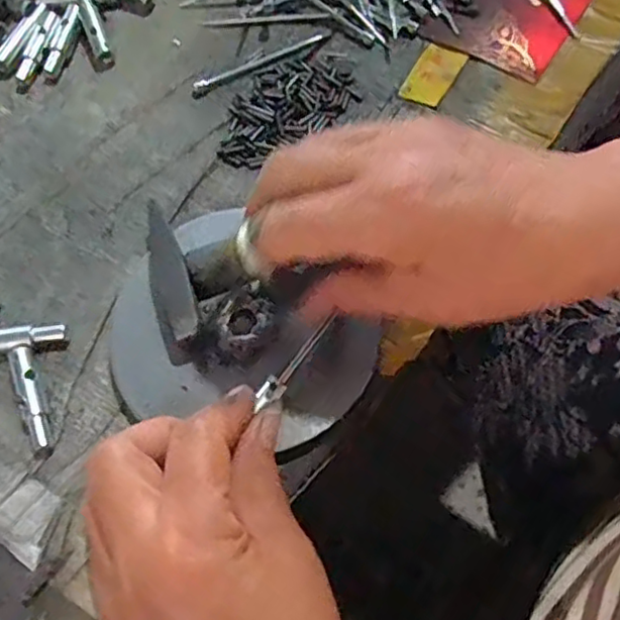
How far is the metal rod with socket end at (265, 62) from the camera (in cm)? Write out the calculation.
Edge pixels: (191, 92), (329, 33)
Physical span ~ 8.9 cm
Span in the image = sqrt((329 - 191)**2 + (92 - 33)**2) = 150 px
Focal length ~ 660 px
Depth = focal length * physical span / span in the image = 660 * 8.9 / 150 = 39.2 cm
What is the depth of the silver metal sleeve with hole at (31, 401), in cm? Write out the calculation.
Edge pixels: (16, 347), (44, 456)
Physical span ~ 5.3 cm
Span in the image = sqrt((44 - 16)**2 + (456 - 347)**2) = 113 px
Depth = focal length * physical span / span in the image = 660 * 5.3 / 113 = 31.0 cm
